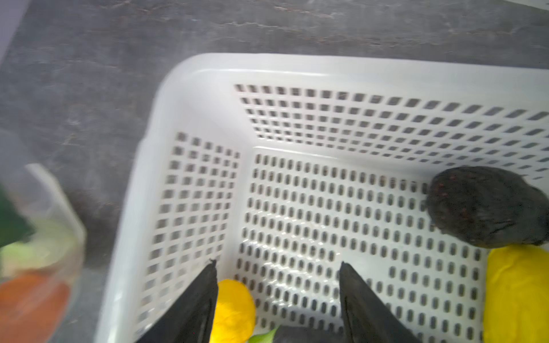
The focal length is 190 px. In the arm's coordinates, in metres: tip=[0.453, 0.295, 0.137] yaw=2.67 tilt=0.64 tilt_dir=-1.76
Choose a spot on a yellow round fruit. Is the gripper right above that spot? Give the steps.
Yellow round fruit: at (235, 308)
Where the gripper would land: (297, 231)
Gap right in the picture ≈ -0.051 m
Gap up in the picture ≈ -0.055 m
Picture right, in the arm's axes = (cos(yaw), sin(yaw)) = (cos(2.67), sin(2.67)) = (-0.891, 0.454)
Picture up, in the arm's axes = (-sin(yaw), cos(yaw)) = (-0.454, -0.891)
Move = gap right * picture right + gap up * picture up = -0.051 * (-0.891, 0.454) + (-0.055) * (-0.454, -0.891) = (0.070, 0.026) m
Target = tip + move = (0.453, 0.295) + (0.070, 0.026) = (0.523, 0.321) m
Distance to move = sqrt(0.070^2 + 0.026^2) = 0.075 m
Lined up (within 0.02 m)? 0.075 >= 0.02, so no
